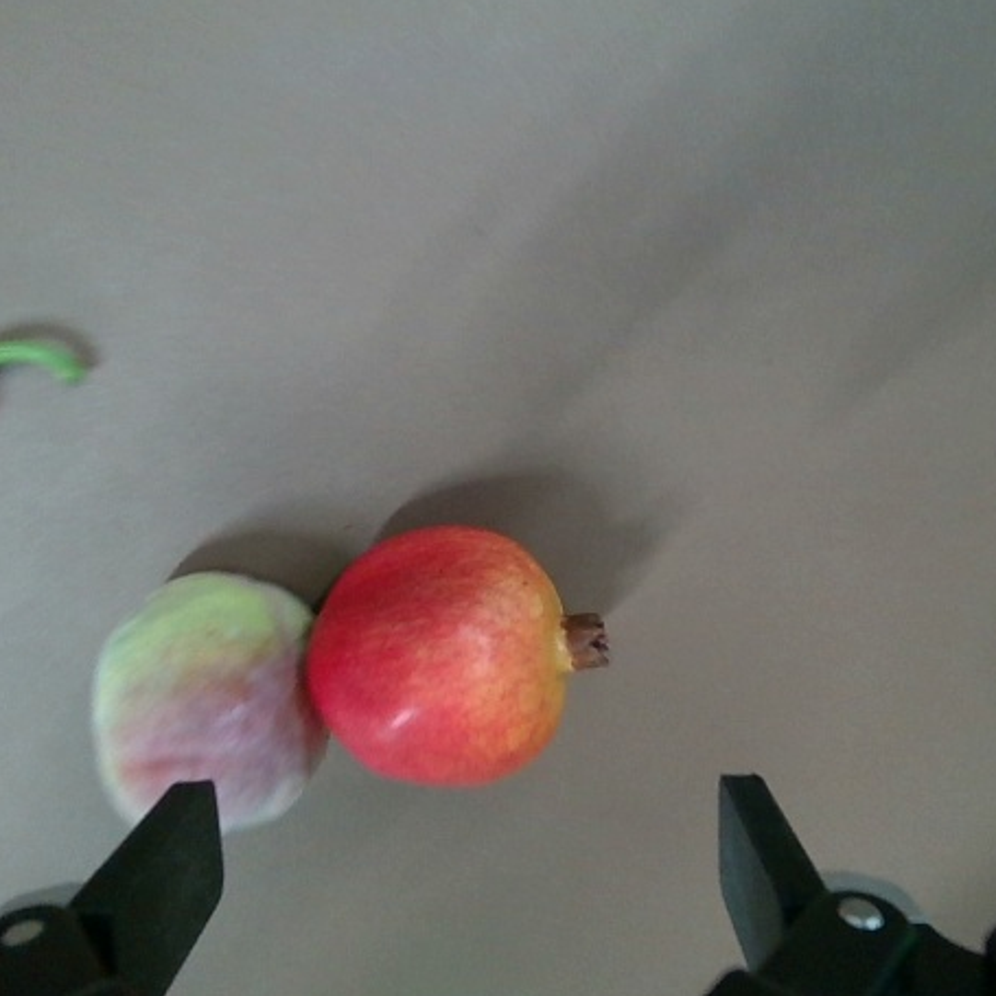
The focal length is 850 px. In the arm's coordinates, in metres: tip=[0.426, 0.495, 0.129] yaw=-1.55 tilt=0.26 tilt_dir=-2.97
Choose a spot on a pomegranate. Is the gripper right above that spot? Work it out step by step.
Pomegranate: pixel (441, 651)
Where the gripper would land: (472, 637)
Error right in the image ≈ -0.008 m
Error up in the image ≈ -0.003 m
Image right, in the arm's axes = (cos(yaw), sin(yaw)) = (cos(-1.55), sin(-1.55)) = (0.021, -1.000)
Image up, in the arm's axes = (-sin(yaw), cos(yaw)) = (1.000, 0.021)
Move = error right * image right + error up * image up = -0.008 * (0.021, -1.000) + (-0.003) * (1.000, 0.021) = (-0.003, 0.008) m
Goal = tip + move = (0.426, 0.495) + (-0.003, 0.008) = (0.423, 0.503) m
Distance to move = sqrt((-0.003)^2 + 0.008^2) = 0.009 m
Lined up (within 0.02 m)? 0.009 < 0.02, so yes
